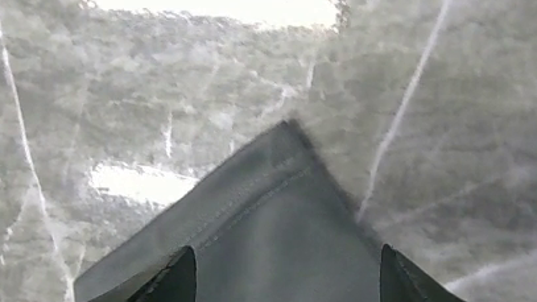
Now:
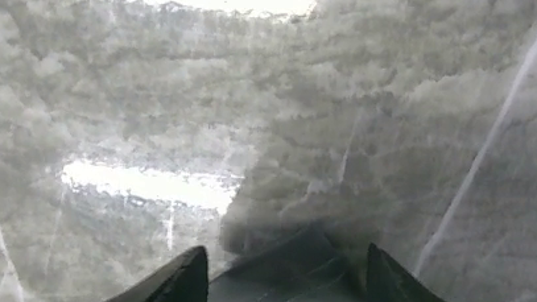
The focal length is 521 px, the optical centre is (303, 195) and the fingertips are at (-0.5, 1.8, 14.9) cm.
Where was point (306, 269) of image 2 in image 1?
[282, 167]
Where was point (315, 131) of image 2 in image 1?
[287, 42]
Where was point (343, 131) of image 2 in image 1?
[310, 42]
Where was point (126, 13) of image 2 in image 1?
out of view
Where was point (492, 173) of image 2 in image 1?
[434, 74]
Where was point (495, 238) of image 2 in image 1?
[439, 133]
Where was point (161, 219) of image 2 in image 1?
[161, 129]
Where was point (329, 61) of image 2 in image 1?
out of view
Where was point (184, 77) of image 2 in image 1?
[180, 0]
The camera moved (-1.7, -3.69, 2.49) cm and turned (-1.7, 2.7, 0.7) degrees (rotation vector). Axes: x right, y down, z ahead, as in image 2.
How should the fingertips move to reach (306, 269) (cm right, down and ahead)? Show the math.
Match in image 1: (282, 167)
Lens distortion: small
With the camera's turn undone = (282, 167) rotated by (1.7, -2.7, -0.7) degrees = (257, 152)
Disparity in y = 152 - 269 = -117 px
Pixels from centre = 152 - 195 = -43 px
Depth = (focal length × move down - pixels from centre × move ahead) / disparity = (521 × (-3.69) - (-43) × 2.49) / (-117) = (-1922.49 - (-107.07)) / (-117) = -1815.42 / (-117) = 15.5 cm
Right of the camera = (x - centre x) × depth / focal length = (306 - 303) × 15.5 / 521 = 0.1 cm
Down from the camera = (y - centre y) × depth / focal length = (269 - 195) × 15.5 / 521 = 2.2 cm
Offset = (right, down, depth) - fingertips = (0.1, 2.2, 15.5) - (-0.5, 1.8, 14.9) = (0.6, 0.4, 0.6) cm
Would closing now pinch that exact spot? yes
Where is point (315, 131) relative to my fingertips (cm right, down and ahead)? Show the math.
Match in image 1: (287, 42)
Lens distortion: small
With the camera's turn undone = (287, 42) rotated by (1.7, -2.7, -0.7) degrees = (260, 25)
Disparity in y = 25 - 131 = -106 px
Pixels from centre = 25 - 195 = -170 px
Depth = (focal length × move down - pixels from centre × move ahead) / disparity = (521 × (-3.69) - (-170) × 2.49) / (-106) = (-1922.49 - (-423.3)) / (-106) = -1499.19 / (-106) = 14.1 cm
Right of the camera = (x - centre x) × depth / focal length = (315 - 303) × 14.1 / 521 = 0.3 cm
Down from the camera = (y - centre y) × depth / focal length = (131 - 195) × 14.1 / 521 = -1.7 cm
Offset = (right, down, depth) - fingertips = (0.3, -1.7, 14.1) - (-0.5, 1.8, 14.9) = (0.8, -3.5, -0.8) cm
Would closing now pinch that exact spot? no
